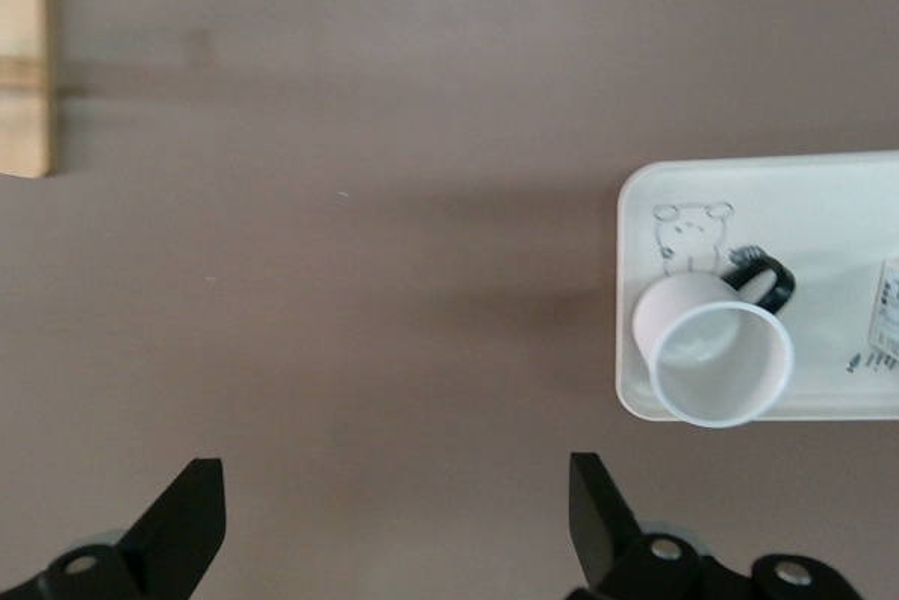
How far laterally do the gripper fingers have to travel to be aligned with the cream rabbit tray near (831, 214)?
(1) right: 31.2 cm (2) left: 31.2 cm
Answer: 1
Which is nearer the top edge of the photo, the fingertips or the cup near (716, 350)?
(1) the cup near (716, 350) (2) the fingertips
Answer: 1
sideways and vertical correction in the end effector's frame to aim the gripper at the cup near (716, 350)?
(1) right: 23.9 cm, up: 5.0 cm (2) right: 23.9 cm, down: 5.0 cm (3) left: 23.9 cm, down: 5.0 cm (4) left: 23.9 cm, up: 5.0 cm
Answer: 2
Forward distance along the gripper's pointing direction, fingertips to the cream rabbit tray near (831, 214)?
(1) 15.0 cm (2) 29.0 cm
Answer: 2
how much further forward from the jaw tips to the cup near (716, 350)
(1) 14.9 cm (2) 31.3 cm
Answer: 2
